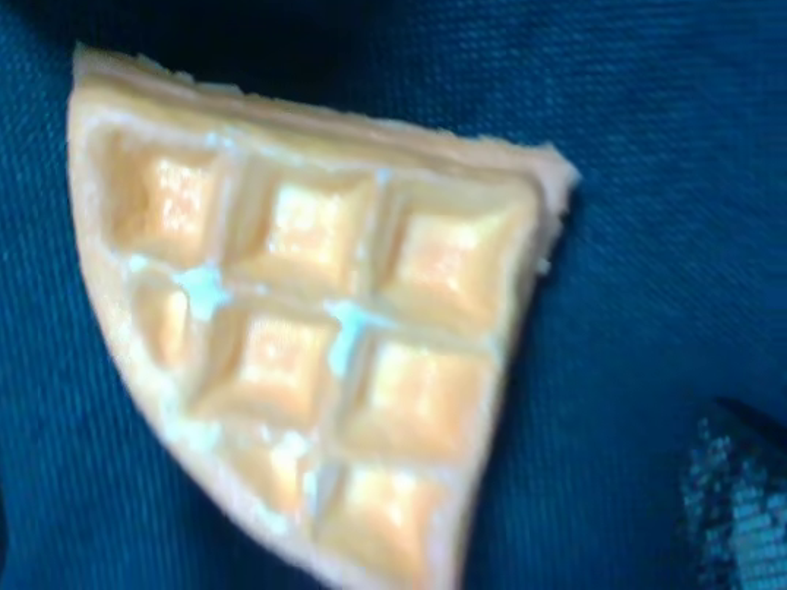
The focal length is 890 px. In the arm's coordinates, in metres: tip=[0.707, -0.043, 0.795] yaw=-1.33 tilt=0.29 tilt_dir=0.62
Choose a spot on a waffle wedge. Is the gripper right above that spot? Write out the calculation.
Waffle wedge: pixel (312, 372)
Spot straight below the gripper: (348, 408)
Gap right in the image ≈ -0.006 m
Gap up in the image ≈ 0.006 m
Image right, in the arm's axes = (cos(yaw), sin(yaw)) = (cos(-1.33), sin(-1.33)) = (0.238, -0.971)
Image up, in the arm's axes = (-sin(yaw), cos(yaw)) = (0.971, 0.238)
Move = gap right × image right + gap up × image up = -0.006 × (0.238, -0.971) + 0.006 × (0.971, 0.238) = (0.004, 0.007) m
New position = tip + move = (0.707, -0.043) + (0.004, 0.007) = (0.711, -0.036) m
Length of the move = √(0.004² + 0.007²) = 0.008 m
Lined up (within 0.02 m)? 0.008 < 0.02, so yes
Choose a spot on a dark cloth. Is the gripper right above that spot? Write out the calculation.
Dark cloth: pixel (670, 79)
Spot straight below the gripper: (348, 408)
Gap right in the image ≈ 0.056 m
Gap up in the image ≈ 0.053 m
Image right, in the arm's axes = (cos(yaw), sin(yaw)) = (cos(-1.33), sin(-1.33)) = (0.238, -0.971)
Image up, in the arm's axes = (-sin(yaw), cos(yaw)) = (0.971, 0.238)
Move = gap right × image right + gap up × image up = 0.056 × (0.238, -0.971) + 0.053 × (0.971, 0.238) = (0.065, -0.042) m
New position = tip + move = (0.707, -0.043) + (0.065, -0.042) = (0.772, -0.085) m
Length of the move = √(0.065² + (-0.042)²) = 0.077 m
Lined up (within 0.02 m)? 0.077 ≥ 0.02, so no
